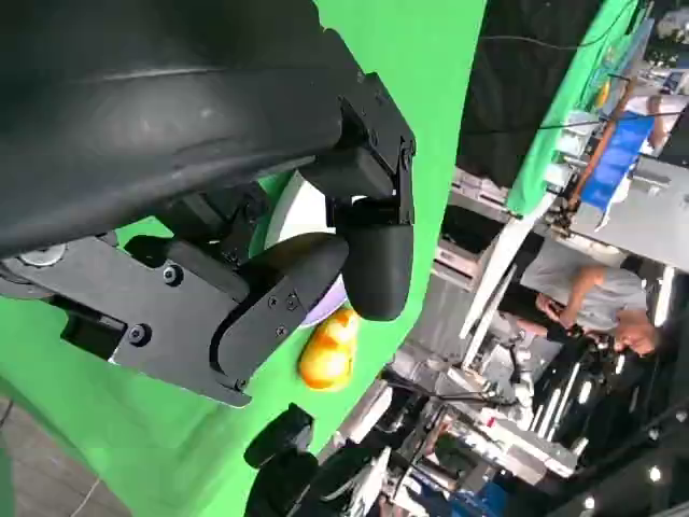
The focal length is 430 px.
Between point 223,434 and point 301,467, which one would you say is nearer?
point 301,467

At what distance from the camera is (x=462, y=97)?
1.808ft

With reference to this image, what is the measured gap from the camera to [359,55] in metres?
0.319

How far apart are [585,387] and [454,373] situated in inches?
72.95

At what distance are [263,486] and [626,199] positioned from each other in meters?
1.571

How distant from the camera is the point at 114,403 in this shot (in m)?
0.264

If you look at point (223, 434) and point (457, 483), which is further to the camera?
point (457, 483)

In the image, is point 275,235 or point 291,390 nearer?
point 275,235

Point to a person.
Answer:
(587, 302)

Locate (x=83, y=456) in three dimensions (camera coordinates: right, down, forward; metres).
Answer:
(-0.170, 0.125, 0.267)

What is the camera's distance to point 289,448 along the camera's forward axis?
305 mm

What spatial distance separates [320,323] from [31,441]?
1.042 meters

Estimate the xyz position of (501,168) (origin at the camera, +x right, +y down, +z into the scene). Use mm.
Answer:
(386, -236, 1084)

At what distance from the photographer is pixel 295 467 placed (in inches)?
11.51

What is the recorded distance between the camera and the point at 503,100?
3.186ft

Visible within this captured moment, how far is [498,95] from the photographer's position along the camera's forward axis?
3.176 feet

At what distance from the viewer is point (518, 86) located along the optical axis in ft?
3.057

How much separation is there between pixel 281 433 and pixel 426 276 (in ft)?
1.798
